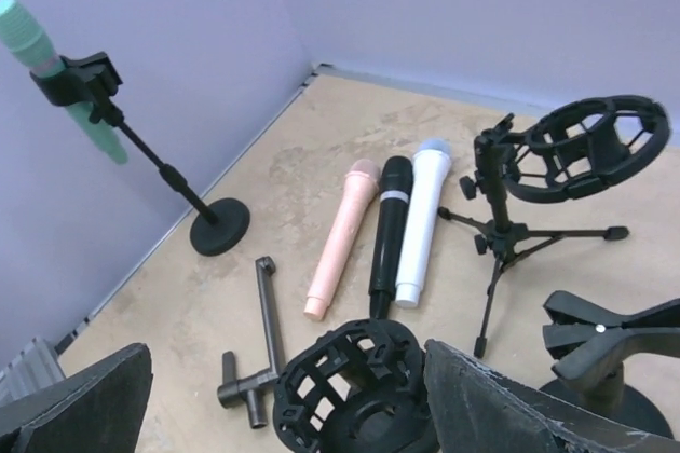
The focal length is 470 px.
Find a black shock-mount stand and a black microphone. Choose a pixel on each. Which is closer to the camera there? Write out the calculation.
Black shock-mount stand: at (86, 83), depth ≈ 52.3 cm
Black microphone: at (395, 182), depth ≈ 60.8 cm
Depths: 52.3 < 60.8
Answer: black shock-mount stand
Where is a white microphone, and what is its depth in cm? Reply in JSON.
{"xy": [433, 155], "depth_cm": 59.6}
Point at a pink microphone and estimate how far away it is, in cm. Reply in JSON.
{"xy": [361, 186], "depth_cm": 63.1}
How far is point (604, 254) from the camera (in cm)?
48.0
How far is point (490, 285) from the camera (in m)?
0.480
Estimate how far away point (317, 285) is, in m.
0.588
